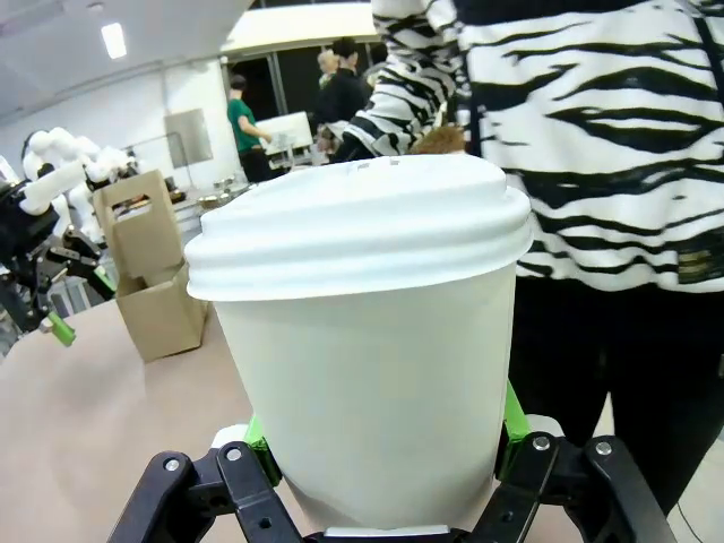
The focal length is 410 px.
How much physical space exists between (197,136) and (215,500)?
6.658 m

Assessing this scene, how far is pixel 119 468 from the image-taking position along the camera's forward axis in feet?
0.983

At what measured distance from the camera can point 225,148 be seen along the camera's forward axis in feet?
19.968

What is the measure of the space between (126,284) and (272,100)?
6390 mm

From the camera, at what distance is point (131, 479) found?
0.940ft

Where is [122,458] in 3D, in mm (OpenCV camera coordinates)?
(-223, 166, 312)

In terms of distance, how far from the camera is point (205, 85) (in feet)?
18.637

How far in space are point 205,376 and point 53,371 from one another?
29.9 centimetres

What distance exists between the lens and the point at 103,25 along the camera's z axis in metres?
2.792

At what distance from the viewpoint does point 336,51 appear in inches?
109.09

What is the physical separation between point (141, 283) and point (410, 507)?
0.569 meters

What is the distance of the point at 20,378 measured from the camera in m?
0.479

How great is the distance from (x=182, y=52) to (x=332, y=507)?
21.266ft

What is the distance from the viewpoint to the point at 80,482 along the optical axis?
0.281m

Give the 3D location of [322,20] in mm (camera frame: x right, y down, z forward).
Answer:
(-656, -4308, 5883)

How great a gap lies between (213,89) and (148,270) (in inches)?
250.80

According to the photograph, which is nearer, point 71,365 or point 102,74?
point 71,365

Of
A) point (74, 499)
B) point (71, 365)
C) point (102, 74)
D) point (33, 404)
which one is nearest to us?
point (74, 499)

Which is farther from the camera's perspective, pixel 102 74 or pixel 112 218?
pixel 102 74

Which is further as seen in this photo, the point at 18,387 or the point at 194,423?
the point at 18,387

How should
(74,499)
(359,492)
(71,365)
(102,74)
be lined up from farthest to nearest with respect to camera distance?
(102,74), (71,365), (74,499), (359,492)

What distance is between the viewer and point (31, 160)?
1461 mm

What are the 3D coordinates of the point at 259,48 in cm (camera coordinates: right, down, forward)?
(-165.4, -373.4, 575.7)
